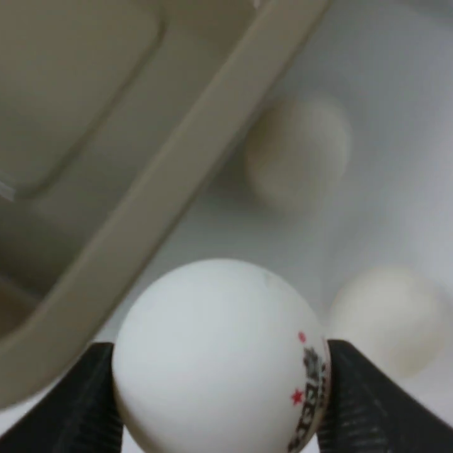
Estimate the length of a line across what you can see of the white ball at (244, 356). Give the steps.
Real span ≈ 3.7 cm
Opposite edges: (113, 356), (328, 356)
Span in pixels = 328 − 113 = 215 px
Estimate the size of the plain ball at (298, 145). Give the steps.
Real span ≈ 4.9 cm
Opposite edges: (294, 98), (304, 211)
Span in pixels = √((304 − 294)² + (211 − 98)²) = 113 px
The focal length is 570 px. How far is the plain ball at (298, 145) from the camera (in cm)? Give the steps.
Depth = focal length × real span ÷ span in pixels = 570 × 4.9 ÷ 113 = 24.7 cm
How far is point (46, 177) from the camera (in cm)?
22.6
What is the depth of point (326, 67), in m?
0.264
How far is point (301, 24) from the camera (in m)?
0.139
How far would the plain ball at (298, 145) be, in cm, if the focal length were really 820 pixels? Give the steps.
Depth = focal length × real span ÷ span in pixels = 820 × 4.9 ÷ 113 = 35.6 cm
